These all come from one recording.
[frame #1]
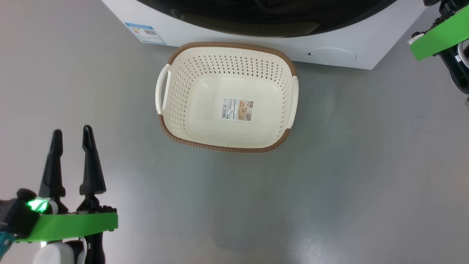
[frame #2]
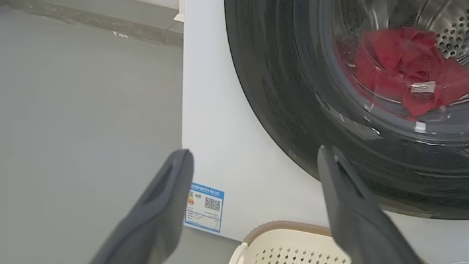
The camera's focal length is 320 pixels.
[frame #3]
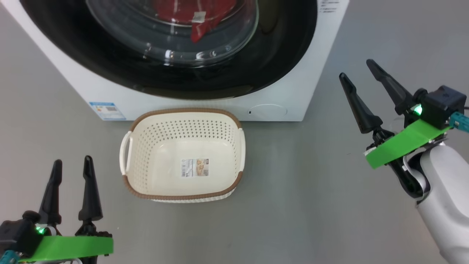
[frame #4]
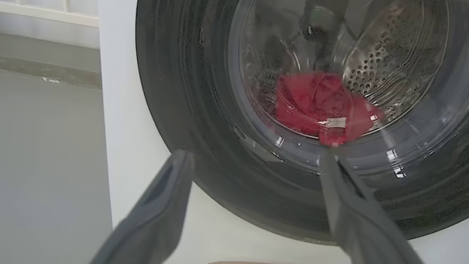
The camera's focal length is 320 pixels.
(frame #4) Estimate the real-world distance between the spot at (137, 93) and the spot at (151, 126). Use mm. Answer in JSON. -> {"value_mm": 45}
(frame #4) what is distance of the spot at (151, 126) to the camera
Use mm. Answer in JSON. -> {"value_mm": 407}
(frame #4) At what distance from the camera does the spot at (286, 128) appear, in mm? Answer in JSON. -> {"value_mm": 475}
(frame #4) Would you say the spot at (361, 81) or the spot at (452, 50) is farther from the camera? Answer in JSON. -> {"value": "spot at (361, 81)"}
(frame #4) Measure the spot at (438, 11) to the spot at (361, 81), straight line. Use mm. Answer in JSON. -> {"value_mm": 135}
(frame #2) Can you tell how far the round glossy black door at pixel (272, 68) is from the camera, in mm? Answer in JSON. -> {"value_mm": 332}
